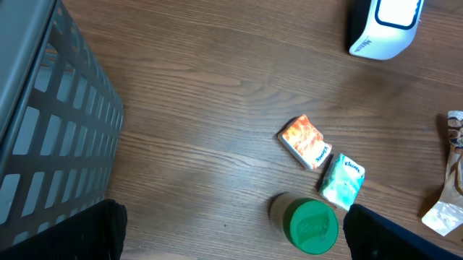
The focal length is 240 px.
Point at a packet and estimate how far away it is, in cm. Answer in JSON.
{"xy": [301, 137], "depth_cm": 36.4}
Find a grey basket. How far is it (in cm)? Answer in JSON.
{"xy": [61, 116], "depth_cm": 15.8}
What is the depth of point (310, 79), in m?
0.414
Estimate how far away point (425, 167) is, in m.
0.421
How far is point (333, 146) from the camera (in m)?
0.402
